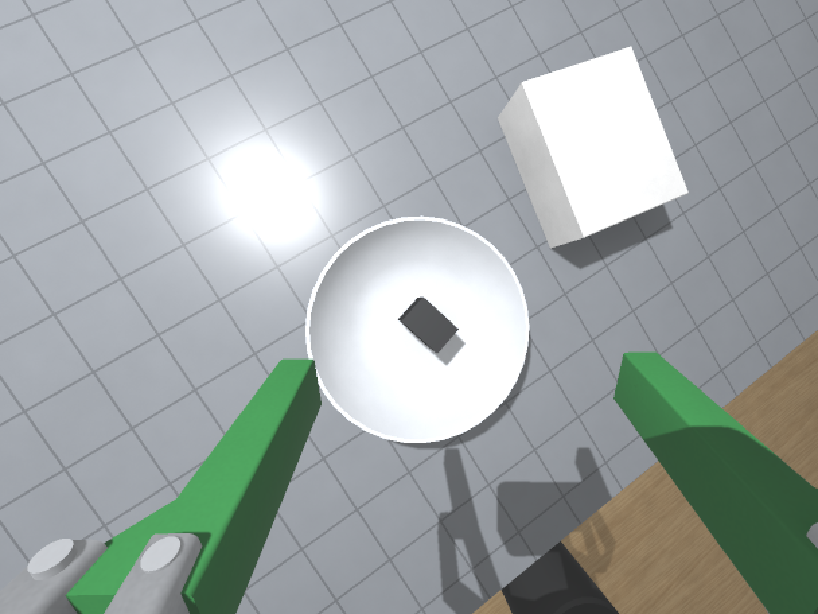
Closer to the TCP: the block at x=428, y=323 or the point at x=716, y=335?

block at x=428, y=323

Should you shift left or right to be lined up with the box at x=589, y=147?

right

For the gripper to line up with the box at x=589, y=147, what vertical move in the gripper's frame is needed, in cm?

5.7 up

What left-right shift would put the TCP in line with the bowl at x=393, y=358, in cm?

4.3 to the left

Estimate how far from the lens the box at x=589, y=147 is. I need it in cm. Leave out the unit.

30.2

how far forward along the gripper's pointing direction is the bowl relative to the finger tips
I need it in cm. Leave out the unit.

19.0

